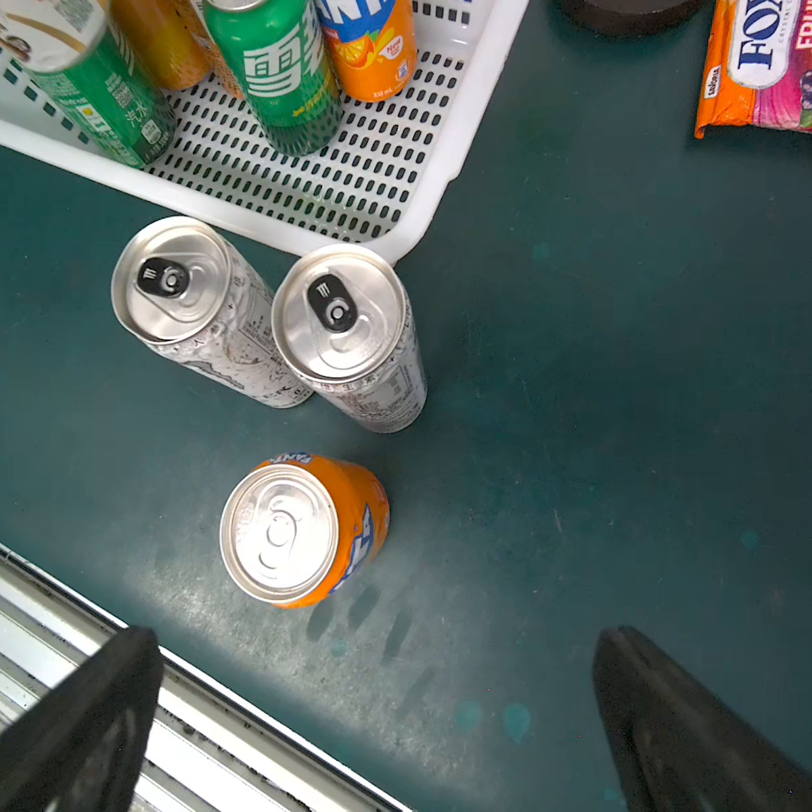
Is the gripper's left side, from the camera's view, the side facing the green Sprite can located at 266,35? Yes.
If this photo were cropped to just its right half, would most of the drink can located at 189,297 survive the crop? No.
